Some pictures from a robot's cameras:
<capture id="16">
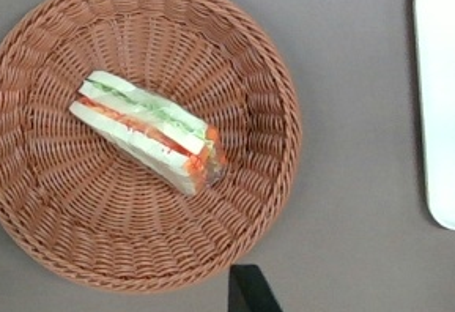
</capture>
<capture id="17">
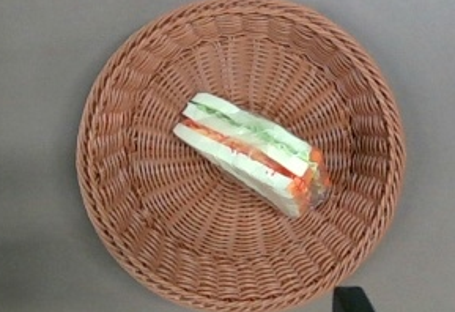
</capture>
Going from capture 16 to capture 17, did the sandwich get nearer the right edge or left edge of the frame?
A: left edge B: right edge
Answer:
B: right edge
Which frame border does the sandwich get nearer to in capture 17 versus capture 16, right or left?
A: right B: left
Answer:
A: right
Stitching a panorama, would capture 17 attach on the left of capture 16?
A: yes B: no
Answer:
A: yes
